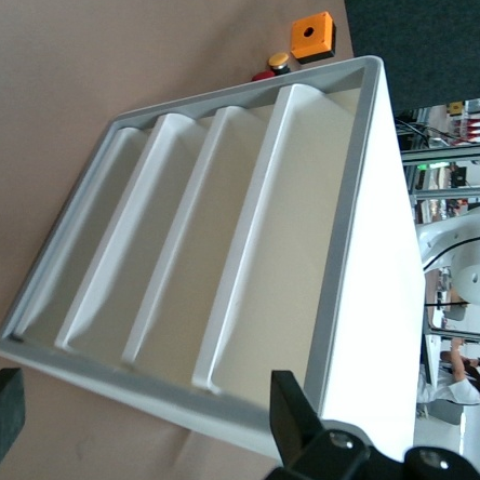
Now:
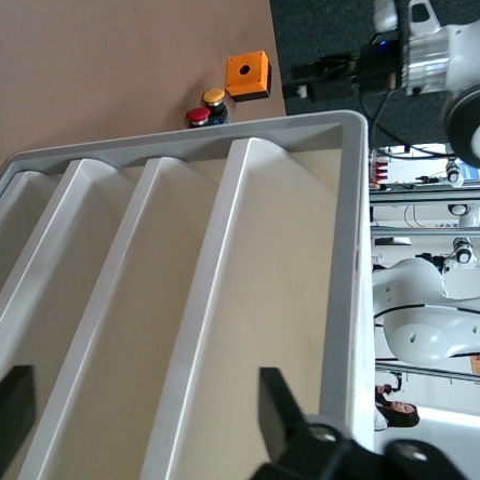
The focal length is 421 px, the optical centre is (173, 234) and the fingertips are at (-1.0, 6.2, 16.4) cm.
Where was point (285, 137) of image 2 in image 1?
[322, 81]
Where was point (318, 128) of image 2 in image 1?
[346, 71]
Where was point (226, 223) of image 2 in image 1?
[271, 152]
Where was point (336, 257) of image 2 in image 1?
[346, 173]
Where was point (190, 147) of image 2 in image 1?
[250, 97]
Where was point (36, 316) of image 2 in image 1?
[136, 235]
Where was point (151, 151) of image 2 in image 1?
[220, 103]
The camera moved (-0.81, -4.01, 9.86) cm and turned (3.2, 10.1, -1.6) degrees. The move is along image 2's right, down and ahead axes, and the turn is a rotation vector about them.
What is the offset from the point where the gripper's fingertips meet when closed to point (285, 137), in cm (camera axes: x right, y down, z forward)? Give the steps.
Same point in image 1: (322, 81)
Lens distortion: small
With the camera's turn undone = (322, 81) rotated by (-3.2, -10.1, 1.6) degrees = (244, 116)
Disparity in x = 244 - 285 = -41 px
Pixels from centre = 244 - 173 = 71 px
Depth = (focal length * move right - pixels from centre * move ahead) / disparity = (421 * (-0.81) - 71 * 9.86) / (-41) = (-341.01 - 700.06) / (-41) = -1041.07 / (-41) = 25.4 cm
Right of the camera = (x - centre x) * depth / focal length = (285 - 173) * 25.4 / 421 = 6.8 cm
Down from the camera = (y - centre y) * depth / focal length = (137 - 234) * 25.4 / 421 = -5.9 cm
Offset = (right, down, depth) - fingertips = (6.8, -5.9, 25.4) - (-1.0, 6.2, 16.4) = (7.8, -12.1, 9.0) cm
Is that point where the fingertips would close? no
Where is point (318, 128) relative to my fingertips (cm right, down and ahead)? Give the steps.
Same point in image 1: (346, 71)
Lens distortion: small
With the camera's turn undone = (346, 71) rotated by (-3.2, -10.1, 1.6) degrees = (266, 109)
Disparity in x = 266 - 318 = -52 px
Pixels from centre = 266 - 173 = 93 px
Depth = (focal length * move right - pixels from centre * move ahead) / disparity = (421 * (-0.81) - 93 * 9.86) / (-52) = (-341.01 - 916.98) / (-52) = -1257.99 / (-52) = 24.2 cm
Right of the camera = (x - centre x) * depth / focal length = (318 - 173) * 24.2 / 421 = 8.3 cm
Down from the camera = (y - centre y) * depth / focal length = (128 - 234) * 24.2 / 421 = -6.1 cm
Offset = (right, down, depth) - fingertips = (8.3, -6.1, 24.2) - (-1.0, 6.2, 16.4) = (9.3, -12.3, 7.8) cm
Is that point where the fingertips would close? no
